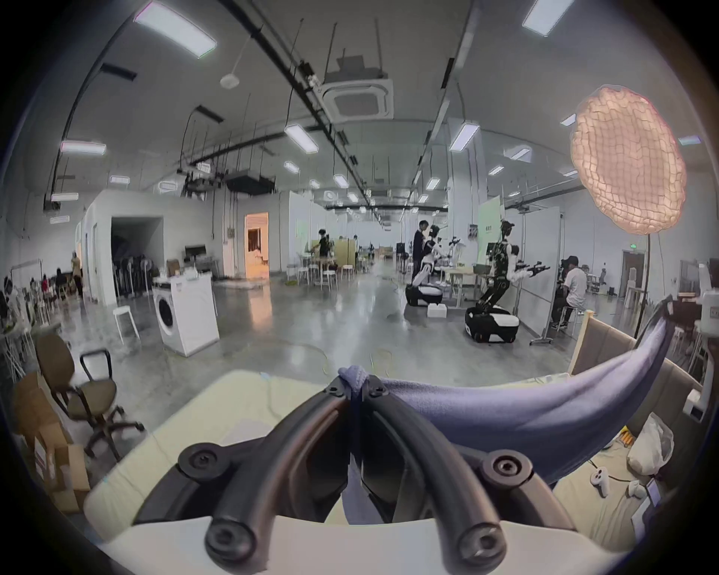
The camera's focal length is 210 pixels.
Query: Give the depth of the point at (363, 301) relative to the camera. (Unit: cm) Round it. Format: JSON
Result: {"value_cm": 431}
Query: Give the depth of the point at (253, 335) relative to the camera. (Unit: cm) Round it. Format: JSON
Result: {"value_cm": 250}
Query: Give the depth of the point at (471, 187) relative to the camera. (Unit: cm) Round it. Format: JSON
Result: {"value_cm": 515}
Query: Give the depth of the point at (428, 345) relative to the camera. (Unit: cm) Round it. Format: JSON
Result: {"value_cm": 236}
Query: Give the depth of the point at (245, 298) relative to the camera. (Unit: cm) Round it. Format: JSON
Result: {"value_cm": 432}
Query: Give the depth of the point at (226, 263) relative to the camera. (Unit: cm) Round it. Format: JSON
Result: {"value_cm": 656}
